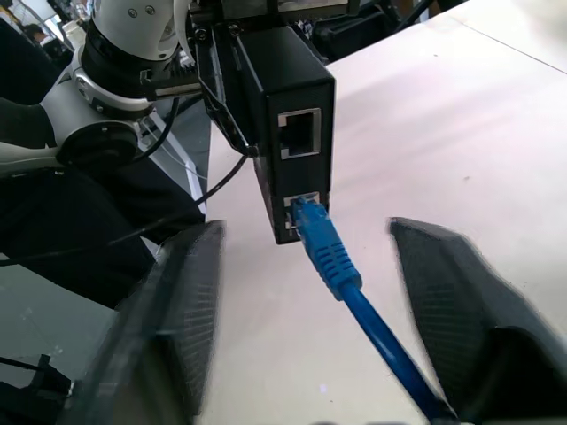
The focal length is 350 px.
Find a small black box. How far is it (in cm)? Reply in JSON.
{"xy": [290, 88], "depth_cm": 9.7}
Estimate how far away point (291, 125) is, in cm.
10.3
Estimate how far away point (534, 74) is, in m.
0.34
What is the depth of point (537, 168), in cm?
26.4
